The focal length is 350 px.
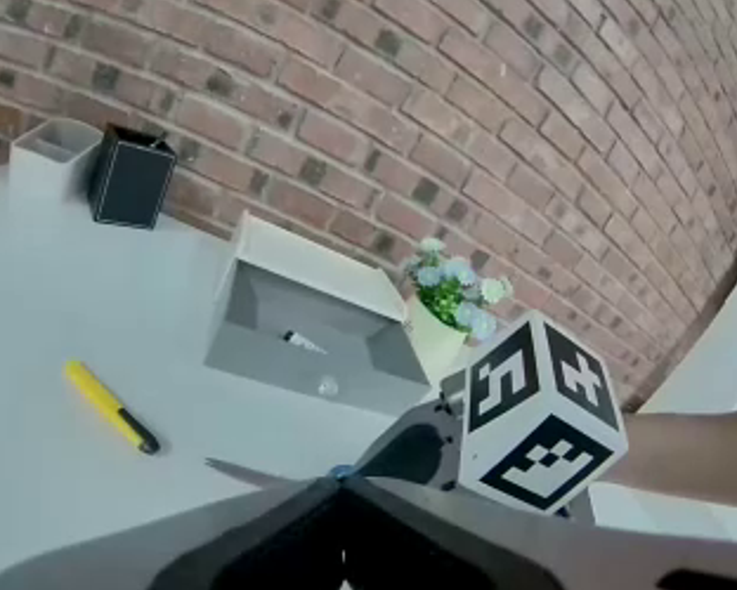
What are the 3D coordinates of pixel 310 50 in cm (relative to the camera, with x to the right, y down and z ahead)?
(-8.0, -36.9, 47.0)

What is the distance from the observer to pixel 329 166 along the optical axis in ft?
1.846

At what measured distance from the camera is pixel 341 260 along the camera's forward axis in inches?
21.18

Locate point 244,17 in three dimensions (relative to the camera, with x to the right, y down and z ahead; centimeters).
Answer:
(-17.3, -40.9, 42.4)

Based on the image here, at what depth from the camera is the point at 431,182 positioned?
2.015ft

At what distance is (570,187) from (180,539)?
32.16 inches

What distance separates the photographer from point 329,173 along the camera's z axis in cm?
56.8

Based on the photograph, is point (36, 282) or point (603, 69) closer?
point (36, 282)

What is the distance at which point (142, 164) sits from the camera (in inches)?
15.39

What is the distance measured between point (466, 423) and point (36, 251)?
16.90 inches

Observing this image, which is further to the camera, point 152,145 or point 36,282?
point 152,145

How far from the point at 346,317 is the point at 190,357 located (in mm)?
222

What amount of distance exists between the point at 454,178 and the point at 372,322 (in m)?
0.317

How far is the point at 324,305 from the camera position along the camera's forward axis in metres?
0.459

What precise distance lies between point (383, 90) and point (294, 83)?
0.464 ft

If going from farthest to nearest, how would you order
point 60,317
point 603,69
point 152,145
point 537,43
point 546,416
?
1. point 603,69
2. point 537,43
3. point 152,145
4. point 60,317
5. point 546,416

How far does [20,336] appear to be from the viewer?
204 millimetres

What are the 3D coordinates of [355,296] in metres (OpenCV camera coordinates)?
(-0.016, 0.002, 0.455)

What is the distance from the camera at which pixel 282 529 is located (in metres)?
0.071

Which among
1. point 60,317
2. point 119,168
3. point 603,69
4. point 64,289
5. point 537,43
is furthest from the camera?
point 603,69

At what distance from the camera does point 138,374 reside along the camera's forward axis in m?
0.253

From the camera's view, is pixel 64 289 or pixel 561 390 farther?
pixel 64 289

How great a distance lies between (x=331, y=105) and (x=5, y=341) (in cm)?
51.6
